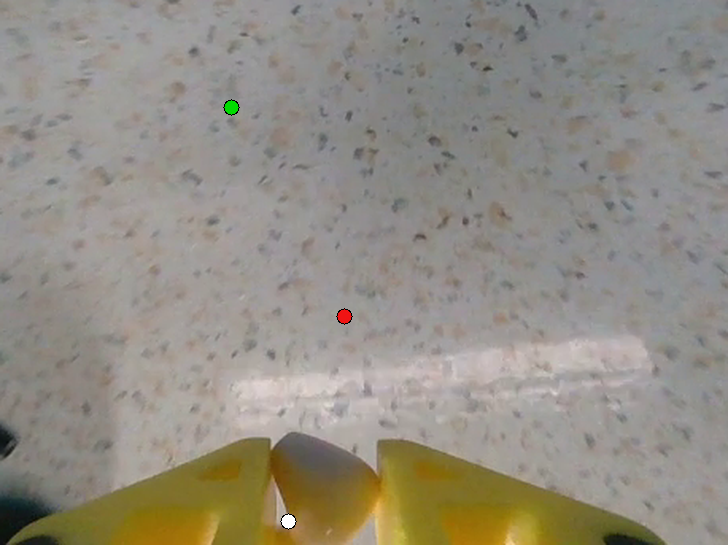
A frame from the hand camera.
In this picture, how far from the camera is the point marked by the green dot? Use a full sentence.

The distance from the camera to the point marked by the green dot is 12.7 centimetres.

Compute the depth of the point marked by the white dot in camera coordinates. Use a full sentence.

The point marked by the white dot is at a depth of 8.9 centimetres.

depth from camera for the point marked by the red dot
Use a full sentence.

From the lens, the point marked by the red dot is about 14.2 centimetres away.

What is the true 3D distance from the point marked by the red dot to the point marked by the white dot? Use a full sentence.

The Euclidean distance from the point marked by the red dot to the point marked by the white dot measures 5.9 centimetres.

